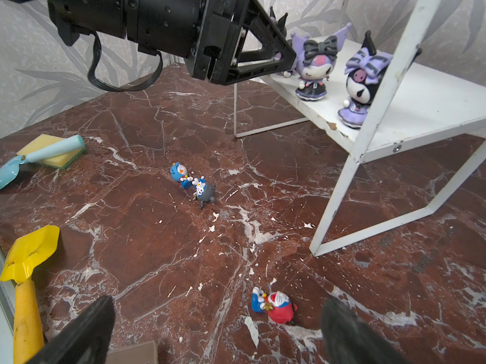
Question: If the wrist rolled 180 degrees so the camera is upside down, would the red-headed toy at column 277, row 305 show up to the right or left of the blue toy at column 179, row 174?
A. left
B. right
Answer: A.

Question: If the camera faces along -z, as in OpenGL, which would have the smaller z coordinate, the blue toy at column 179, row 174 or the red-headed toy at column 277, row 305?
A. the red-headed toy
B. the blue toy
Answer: B.

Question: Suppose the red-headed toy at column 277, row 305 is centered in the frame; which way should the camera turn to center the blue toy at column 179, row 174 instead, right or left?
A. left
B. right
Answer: A.

